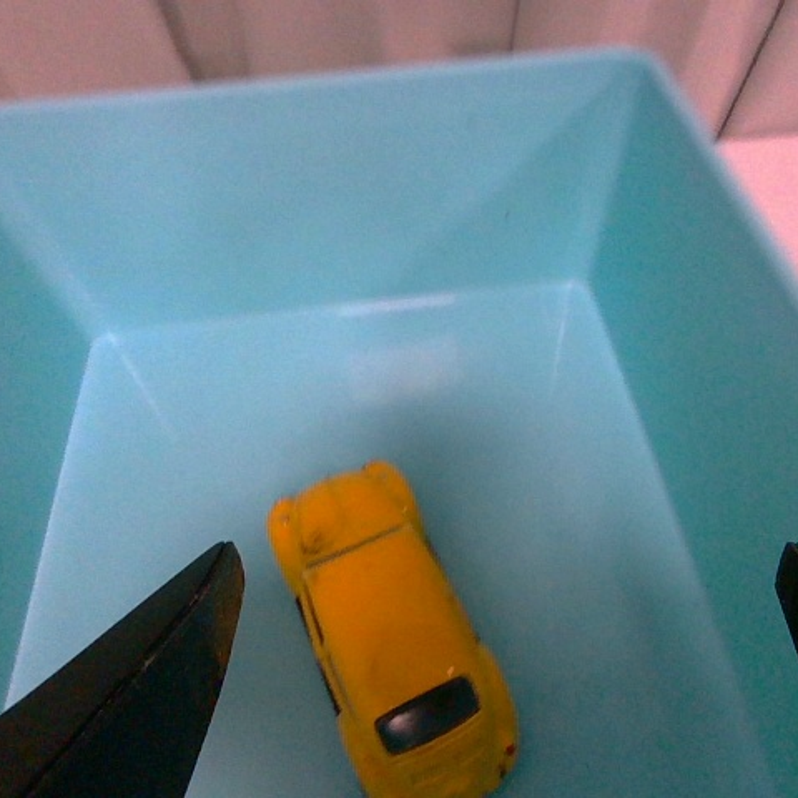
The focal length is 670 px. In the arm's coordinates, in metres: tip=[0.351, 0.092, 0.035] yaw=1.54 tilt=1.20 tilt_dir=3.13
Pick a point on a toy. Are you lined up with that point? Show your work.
Toy: at (393, 632)
Where the gripper would land if lowered vertically: (482, 700)
Offset right in the picture: about -0.024 m
Offset up in the picture: about 0.016 m
Picture right, in the arm's axes = (cos(yaw), sin(yaw)) = (cos(1.54), sin(1.54)) = (0.031, 1.000)
Picture up, in the arm's axes = (-sin(yaw), cos(yaw)) = (-1.000, 0.031)
Move = offset right * picture right + offset up * picture up = -0.024 * (0.031, 1.000) + 0.016 * (-1.000, 0.031) = (-0.017, -0.024) m
New position = tip + move = (0.351, 0.092) + (-0.017, -0.024) = (0.334, 0.068) m
Distance to move = sqrt((-0.017)^2 + (-0.024)^2) = 0.029 m
Lined up (within 0.02 m)? 0.029 >= 0.02, so no
